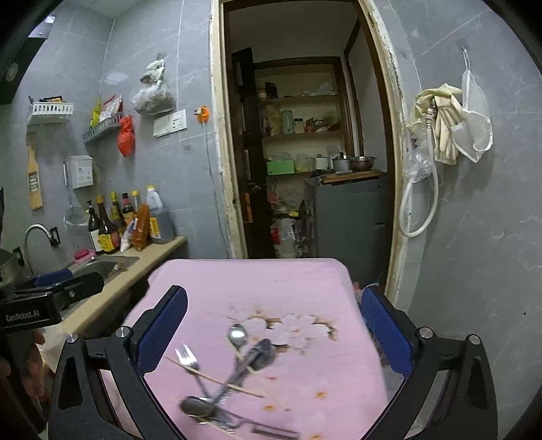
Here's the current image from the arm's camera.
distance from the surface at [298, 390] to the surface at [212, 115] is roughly 864 millimeters
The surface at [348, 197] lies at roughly 1099 millimeters from the camera.
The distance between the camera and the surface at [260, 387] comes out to 219 millimeters.
